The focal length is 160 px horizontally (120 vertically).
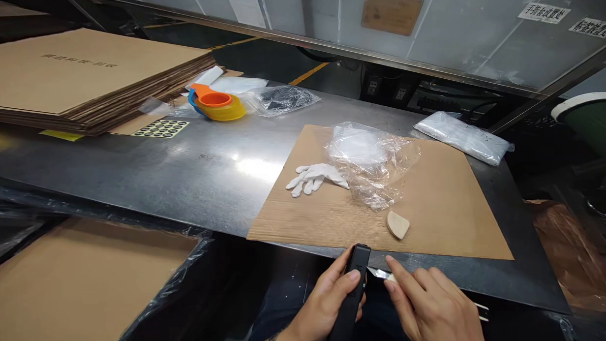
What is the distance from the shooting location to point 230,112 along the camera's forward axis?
22.19 inches

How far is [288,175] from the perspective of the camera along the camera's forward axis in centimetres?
41.3

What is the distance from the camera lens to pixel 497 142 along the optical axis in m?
0.351

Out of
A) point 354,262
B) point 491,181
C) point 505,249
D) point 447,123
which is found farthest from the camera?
point 447,123

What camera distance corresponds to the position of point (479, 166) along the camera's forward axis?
1.170 feet

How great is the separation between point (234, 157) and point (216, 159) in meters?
0.039

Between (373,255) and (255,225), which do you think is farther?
(255,225)

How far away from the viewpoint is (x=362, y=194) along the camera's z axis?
33.5 cm

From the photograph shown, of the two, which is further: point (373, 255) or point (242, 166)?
point (242, 166)

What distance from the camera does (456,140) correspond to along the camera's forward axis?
0.392 m

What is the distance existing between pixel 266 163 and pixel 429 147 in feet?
1.646

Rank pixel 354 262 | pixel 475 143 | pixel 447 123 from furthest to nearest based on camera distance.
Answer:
1. pixel 447 123
2. pixel 475 143
3. pixel 354 262

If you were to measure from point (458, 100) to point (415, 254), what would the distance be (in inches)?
75.43

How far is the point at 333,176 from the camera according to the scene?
0.370 m

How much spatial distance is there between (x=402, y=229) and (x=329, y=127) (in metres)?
0.430

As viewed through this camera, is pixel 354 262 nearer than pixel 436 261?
Yes

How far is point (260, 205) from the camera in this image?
37.8 centimetres

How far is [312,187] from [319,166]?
2.67 inches

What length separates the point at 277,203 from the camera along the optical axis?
1.223 ft

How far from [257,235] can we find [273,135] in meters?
0.352

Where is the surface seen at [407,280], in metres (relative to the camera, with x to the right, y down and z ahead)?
(0.120, 0.174, 0.154)

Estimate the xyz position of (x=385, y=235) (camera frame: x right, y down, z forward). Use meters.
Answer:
(0.166, 0.179, 0.285)

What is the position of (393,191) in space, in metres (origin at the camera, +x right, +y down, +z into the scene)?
(0.201, 0.063, 0.311)
